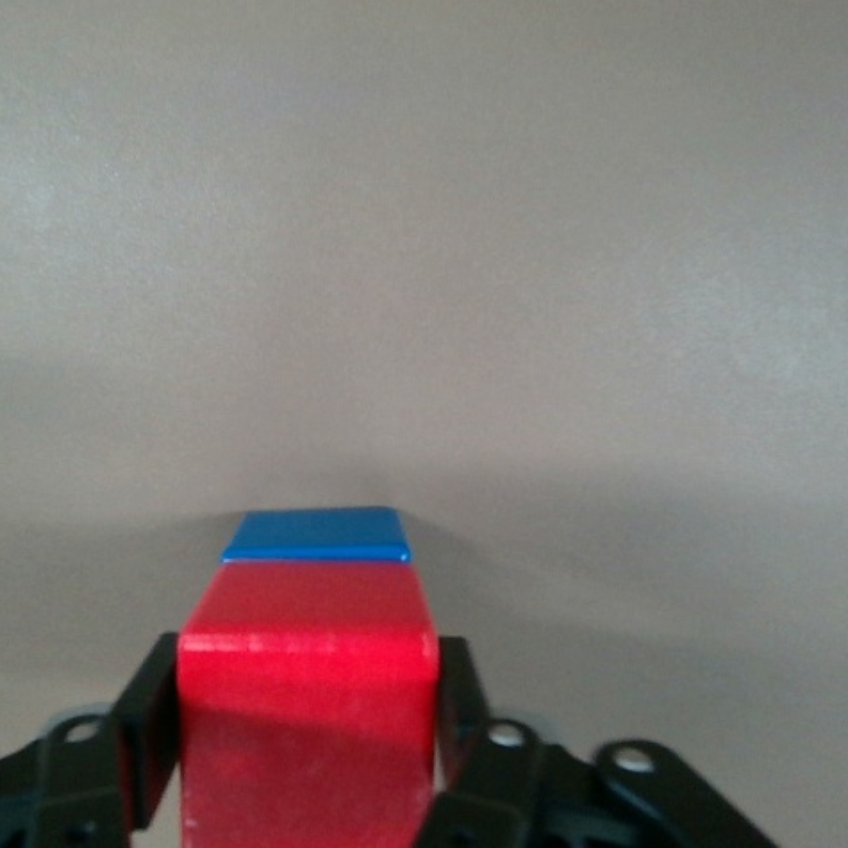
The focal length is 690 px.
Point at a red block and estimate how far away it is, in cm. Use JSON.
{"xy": [307, 659], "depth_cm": 13.4}
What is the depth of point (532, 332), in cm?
22.3
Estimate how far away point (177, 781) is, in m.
0.228
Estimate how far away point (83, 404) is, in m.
0.220
